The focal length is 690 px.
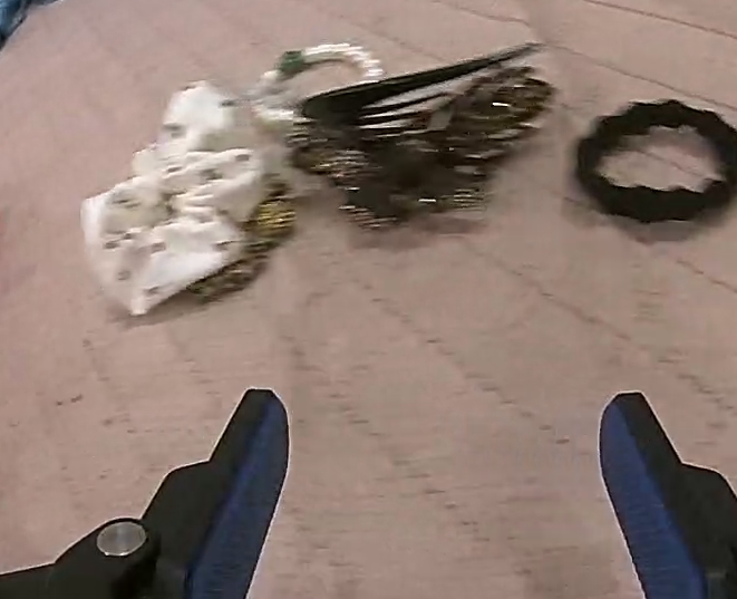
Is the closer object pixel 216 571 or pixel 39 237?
pixel 216 571

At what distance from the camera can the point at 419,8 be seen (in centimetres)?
32.4

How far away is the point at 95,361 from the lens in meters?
0.271

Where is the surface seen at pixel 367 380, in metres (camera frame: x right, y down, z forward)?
(-0.001, 0.026, 0.215)

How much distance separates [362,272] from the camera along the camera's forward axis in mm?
242

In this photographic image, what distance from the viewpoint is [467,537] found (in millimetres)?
173

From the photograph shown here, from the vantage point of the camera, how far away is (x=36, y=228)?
35.3 centimetres

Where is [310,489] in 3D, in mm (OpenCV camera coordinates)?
(-18, 57, 200)

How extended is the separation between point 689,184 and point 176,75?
0.990 ft

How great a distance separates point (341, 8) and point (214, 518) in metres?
0.326

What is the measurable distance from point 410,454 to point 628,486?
3.90 inches

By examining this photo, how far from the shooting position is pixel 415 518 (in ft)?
0.596

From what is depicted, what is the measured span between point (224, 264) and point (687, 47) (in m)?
0.201

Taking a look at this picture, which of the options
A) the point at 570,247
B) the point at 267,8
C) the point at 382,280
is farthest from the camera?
the point at 267,8

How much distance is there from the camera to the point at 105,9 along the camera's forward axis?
1.682ft

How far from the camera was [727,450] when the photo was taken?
0.154 meters

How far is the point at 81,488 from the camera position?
23.4 centimetres

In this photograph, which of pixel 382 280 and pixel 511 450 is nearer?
pixel 511 450

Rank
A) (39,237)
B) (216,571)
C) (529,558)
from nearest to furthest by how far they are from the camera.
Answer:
(216,571)
(529,558)
(39,237)

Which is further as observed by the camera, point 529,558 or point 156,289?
point 156,289

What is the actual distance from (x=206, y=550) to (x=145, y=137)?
0.318 metres

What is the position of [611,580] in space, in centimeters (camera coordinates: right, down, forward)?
(5.7, 7.0, 15.1)

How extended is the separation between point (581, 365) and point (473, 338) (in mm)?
36
